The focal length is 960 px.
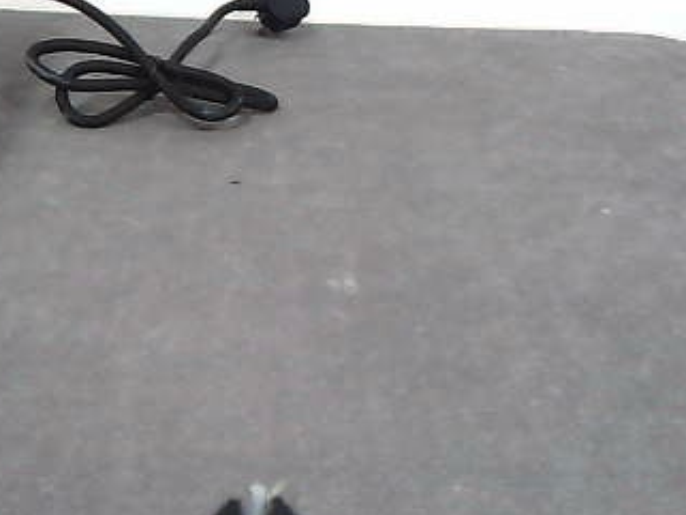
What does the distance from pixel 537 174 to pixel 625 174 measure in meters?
0.051

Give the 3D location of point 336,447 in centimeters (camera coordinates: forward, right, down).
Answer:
(32.4, -0.2, 6.5)

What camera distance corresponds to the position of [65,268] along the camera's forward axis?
40.6cm

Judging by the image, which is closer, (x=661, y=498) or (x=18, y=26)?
(x=661, y=498)

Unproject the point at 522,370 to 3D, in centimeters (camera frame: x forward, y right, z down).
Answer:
(37.7, 6.9, 4.4)

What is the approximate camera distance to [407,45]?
735mm

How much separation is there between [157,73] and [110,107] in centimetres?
3.7

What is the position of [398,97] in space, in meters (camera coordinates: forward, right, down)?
(0.637, 0.035, -0.103)

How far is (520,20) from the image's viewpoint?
2.521 ft

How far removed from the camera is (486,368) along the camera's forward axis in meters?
0.376

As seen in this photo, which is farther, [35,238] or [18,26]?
[18,26]

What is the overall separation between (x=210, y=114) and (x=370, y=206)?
0.119 metres

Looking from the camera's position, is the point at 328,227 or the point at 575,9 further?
the point at 575,9

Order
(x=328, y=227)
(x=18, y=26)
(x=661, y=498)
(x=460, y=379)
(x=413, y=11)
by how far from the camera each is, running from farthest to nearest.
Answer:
(x=413, y=11)
(x=18, y=26)
(x=328, y=227)
(x=460, y=379)
(x=661, y=498)

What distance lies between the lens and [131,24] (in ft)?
2.348

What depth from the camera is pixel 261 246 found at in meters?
0.442

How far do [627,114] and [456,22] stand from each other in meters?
0.173

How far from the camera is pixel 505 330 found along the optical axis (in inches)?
15.79

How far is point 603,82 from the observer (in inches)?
27.60

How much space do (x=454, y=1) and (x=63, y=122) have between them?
0.341m

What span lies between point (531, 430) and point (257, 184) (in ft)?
0.707

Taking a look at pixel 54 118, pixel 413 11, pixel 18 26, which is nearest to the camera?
pixel 54 118

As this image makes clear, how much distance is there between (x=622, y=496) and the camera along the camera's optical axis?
1.047 ft
